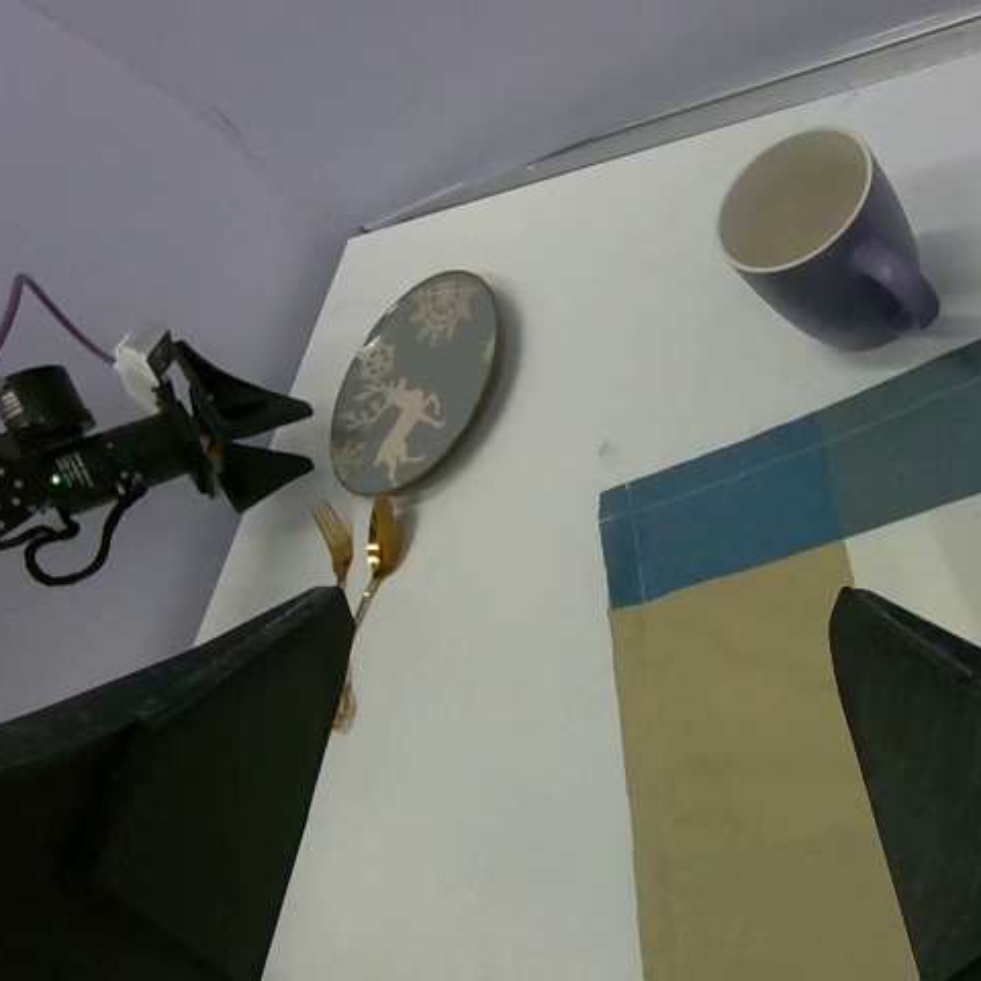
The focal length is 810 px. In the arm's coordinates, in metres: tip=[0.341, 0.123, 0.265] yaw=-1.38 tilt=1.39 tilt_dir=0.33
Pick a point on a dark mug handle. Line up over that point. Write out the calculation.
Dark mug handle: at (875, 260)
Where the gripper would land: (976, 771)
Gap right in the picture ~ 0.024 m (measured in the arm's xy plane; from this camera angle, the point appears left of the landing spot)
Gap up in the picture ~ 0.202 m
Picture right, in the arm's axes = (cos(yaw), sin(yaw)) = (cos(-1.38), sin(-1.38)) = (0.190, -0.982)
Picture up, in the arm's axes = (-sin(yaw), cos(yaw)) = (0.982, 0.190)
Move = gap right * picture right + gap up * picture up = 0.024 * (0.190, -0.982) + 0.202 * (0.982, 0.190) = (0.203, 0.015) m
Goal = tip + move = (0.341, 0.123) + (0.203, 0.015) = (0.544, 0.138) m
Length of the move = sqrt(0.203**2 + 0.015**2) = 0.204 m
Already lined up (within 0.02 m)? 0.204 >= 0.02, so no
